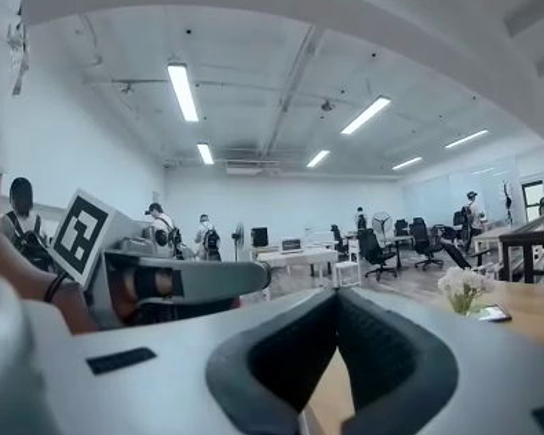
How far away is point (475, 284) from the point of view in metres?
0.375

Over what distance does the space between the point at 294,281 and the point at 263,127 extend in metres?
3.405

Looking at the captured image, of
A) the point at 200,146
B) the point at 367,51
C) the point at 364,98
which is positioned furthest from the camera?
the point at 200,146

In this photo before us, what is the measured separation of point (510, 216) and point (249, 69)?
6204 millimetres

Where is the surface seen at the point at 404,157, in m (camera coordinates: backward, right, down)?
(-5.092, 3.832, -1.746)

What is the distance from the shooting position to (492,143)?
307.2 centimetres

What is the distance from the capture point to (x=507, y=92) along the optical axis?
2.676 feet

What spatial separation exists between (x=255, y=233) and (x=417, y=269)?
12.598ft

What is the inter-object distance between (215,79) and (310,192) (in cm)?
376.1

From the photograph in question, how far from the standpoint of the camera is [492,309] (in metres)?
0.510

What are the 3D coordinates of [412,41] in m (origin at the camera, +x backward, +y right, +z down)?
(-0.689, 0.678, -0.936)

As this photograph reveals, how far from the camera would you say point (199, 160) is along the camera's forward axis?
5.717m

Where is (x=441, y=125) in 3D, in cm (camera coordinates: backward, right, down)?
(-377.0, 420.4, -232.0)

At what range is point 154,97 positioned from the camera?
3141 millimetres

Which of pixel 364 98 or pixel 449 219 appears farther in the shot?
pixel 449 219

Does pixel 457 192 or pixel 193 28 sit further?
pixel 457 192

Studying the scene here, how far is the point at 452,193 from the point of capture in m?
4.255

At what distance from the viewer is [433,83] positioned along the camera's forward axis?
8.364 ft

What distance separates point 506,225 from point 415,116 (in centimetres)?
358.3

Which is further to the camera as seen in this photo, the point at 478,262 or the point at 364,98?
the point at 364,98

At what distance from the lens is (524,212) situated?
96.78 inches

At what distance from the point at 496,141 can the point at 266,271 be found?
6.402 m

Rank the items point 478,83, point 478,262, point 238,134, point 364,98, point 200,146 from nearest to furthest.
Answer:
point 478,83 → point 478,262 → point 364,98 → point 200,146 → point 238,134
